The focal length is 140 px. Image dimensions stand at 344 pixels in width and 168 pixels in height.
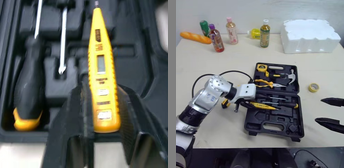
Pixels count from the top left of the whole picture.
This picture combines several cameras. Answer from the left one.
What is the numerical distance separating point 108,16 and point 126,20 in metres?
0.033

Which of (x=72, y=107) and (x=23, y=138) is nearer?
(x=72, y=107)

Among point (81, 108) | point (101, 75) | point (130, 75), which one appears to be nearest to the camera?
point (81, 108)

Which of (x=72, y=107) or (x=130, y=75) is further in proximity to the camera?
(x=130, y=75)

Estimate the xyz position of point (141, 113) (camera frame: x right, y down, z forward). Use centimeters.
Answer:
(2.7, 1.4, 6.3)

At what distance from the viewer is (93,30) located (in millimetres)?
119

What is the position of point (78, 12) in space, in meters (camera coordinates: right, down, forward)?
(-0.005, -0.070, 0.135)

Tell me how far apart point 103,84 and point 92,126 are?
0.034 metres

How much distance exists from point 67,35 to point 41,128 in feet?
0.293

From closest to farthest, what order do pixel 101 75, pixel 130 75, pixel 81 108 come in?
pixel 81 108 < pixel 101 75 < pixel 130 75

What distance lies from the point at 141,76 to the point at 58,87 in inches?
3.06

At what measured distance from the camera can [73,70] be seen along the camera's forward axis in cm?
12.3

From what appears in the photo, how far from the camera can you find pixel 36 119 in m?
0.114

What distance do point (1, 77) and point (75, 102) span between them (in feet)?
0.260

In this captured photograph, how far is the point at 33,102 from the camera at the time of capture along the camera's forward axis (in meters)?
0.113

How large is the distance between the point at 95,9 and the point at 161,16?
0.080 m

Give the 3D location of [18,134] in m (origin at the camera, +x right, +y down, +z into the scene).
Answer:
(-0.049, 0.038, 0.105)

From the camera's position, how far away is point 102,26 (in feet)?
0.389

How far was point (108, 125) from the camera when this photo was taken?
84mm

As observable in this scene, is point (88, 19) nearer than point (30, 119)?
No

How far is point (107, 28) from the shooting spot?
0.124 metres

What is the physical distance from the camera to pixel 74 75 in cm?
12.2

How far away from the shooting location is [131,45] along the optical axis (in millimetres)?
140
